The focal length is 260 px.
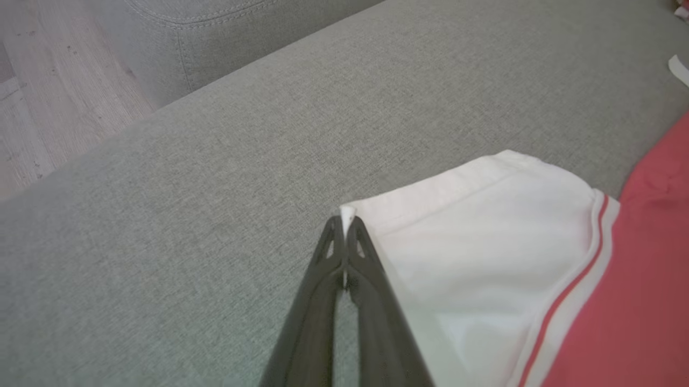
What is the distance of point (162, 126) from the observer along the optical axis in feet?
0.546

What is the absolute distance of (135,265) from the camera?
129mm

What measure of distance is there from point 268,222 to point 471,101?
16.0 centimetres

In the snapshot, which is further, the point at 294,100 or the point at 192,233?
the point at 294,100

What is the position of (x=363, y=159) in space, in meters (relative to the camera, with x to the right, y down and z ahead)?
(0.011, -0.028, 0.159)

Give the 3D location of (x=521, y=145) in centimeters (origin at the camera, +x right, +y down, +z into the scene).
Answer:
(11.8, -3.9, 17.1)

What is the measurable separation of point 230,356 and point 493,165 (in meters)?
0.176

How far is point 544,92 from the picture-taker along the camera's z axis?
0.193 meters

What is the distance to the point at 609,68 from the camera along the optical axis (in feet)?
0.706

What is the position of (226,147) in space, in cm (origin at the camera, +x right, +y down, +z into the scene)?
(-7.2, -3.5, 15.9)

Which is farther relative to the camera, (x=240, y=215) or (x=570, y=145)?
(x=570, y=145)

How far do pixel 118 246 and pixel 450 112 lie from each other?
0.699ft

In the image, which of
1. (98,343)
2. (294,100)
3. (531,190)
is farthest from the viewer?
(294,100)

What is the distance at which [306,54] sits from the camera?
197 millimetres

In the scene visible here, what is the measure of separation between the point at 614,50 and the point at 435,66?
0.192 meters

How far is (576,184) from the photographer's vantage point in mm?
157

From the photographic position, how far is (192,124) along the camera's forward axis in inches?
6.57

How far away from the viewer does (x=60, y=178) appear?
15.0 centimetres

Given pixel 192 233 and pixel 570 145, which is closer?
pixel 192 233

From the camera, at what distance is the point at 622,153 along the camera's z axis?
18.0 cm

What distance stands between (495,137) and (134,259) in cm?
22.3

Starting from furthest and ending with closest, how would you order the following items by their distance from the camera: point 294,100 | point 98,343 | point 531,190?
point 294,100, point 531,190, point 98,343

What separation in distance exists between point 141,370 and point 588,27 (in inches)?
16.87
